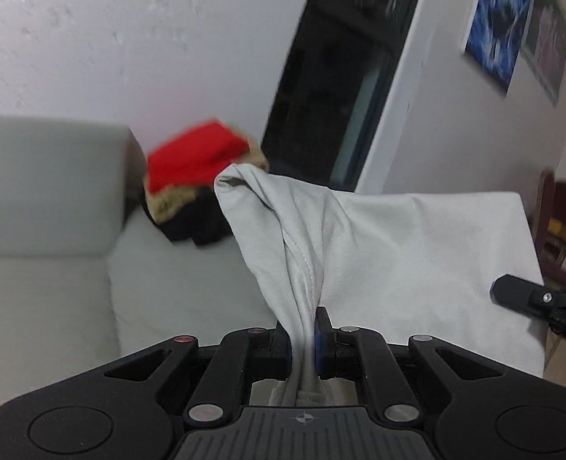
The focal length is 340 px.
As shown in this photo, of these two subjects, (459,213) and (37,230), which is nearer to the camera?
(459,213)

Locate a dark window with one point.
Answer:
(348, 66)

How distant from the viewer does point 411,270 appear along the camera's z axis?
176 mm

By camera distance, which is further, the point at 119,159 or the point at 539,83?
the point at 539,83

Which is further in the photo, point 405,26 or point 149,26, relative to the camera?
point 405,26

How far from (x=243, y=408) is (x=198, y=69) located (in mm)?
756

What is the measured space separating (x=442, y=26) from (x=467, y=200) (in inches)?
41.80

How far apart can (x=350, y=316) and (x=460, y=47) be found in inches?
48.40

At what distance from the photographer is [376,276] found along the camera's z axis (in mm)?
175

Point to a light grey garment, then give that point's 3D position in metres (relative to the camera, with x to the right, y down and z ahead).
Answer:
(393, 261), at (0.062, 0.017, 0.179)

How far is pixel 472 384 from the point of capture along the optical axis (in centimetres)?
6.2

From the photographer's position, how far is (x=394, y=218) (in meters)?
0.193

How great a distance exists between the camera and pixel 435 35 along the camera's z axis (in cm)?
90.3

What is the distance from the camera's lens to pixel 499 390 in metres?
0.058

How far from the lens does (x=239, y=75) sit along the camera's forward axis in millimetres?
722

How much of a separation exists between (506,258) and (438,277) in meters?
0.052

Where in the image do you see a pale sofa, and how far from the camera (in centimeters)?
(24, 234), 47.5 centimeters

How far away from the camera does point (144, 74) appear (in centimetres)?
62.8

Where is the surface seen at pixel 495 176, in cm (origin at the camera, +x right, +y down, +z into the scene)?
(103.6, -27.0, 138.5)

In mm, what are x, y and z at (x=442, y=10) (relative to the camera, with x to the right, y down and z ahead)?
(527, -760, 866)
